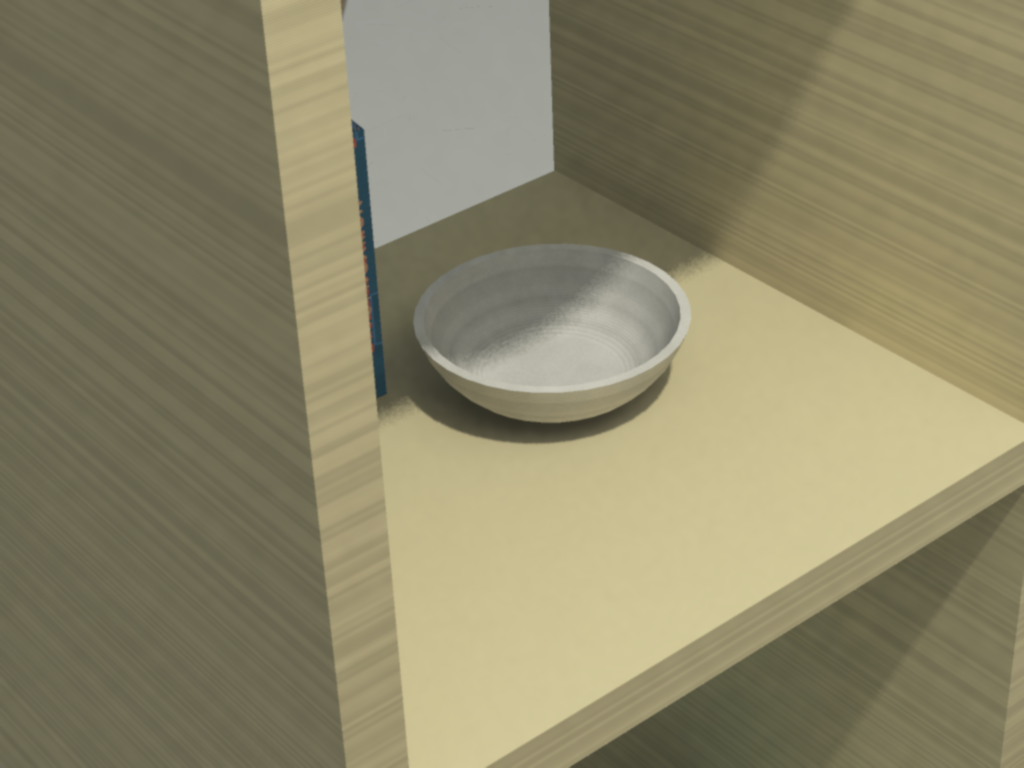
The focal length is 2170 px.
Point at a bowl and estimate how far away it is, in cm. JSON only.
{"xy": [552, 329], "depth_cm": 65.6}
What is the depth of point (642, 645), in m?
0.54
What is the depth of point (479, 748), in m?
0.52
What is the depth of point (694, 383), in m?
0.64
